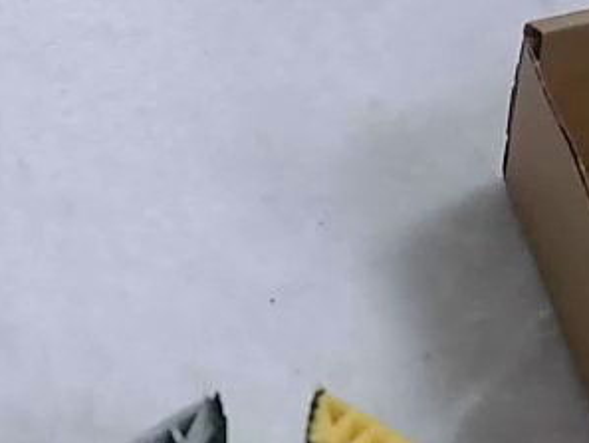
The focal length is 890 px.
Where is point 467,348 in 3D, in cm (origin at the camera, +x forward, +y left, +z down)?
(20.3, -3.9, 2.9)

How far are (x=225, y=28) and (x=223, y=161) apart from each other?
0.050 meters

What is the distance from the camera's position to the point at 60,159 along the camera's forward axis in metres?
0.243

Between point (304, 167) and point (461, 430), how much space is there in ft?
0.264

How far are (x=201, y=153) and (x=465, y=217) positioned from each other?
72 mm

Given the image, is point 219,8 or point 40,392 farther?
point 219,8

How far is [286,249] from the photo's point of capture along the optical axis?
0.221 m

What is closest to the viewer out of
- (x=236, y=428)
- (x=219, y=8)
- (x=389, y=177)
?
(x=236, y=428)

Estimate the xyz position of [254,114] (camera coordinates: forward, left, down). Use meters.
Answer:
(0.247, 0.011, -0.029)

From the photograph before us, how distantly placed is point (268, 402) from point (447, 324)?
4.5 cm

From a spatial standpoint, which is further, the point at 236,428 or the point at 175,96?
the point at 175,96

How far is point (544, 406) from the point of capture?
19.4 centimetres

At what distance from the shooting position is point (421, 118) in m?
0.242

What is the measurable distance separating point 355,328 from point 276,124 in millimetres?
66

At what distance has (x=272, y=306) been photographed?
212 millimetres

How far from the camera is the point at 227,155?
0.239 meters

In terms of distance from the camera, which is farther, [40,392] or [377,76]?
[377,76]

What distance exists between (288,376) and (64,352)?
5.4 centimetres

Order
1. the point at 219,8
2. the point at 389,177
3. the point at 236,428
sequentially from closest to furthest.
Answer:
the point at 236,428
the point at 389,177
the point at 219,8

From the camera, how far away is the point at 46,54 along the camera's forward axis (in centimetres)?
26.6

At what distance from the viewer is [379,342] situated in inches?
8.08

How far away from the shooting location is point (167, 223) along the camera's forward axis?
228 mm

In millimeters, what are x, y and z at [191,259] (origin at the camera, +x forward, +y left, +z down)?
(222, 26, 9)
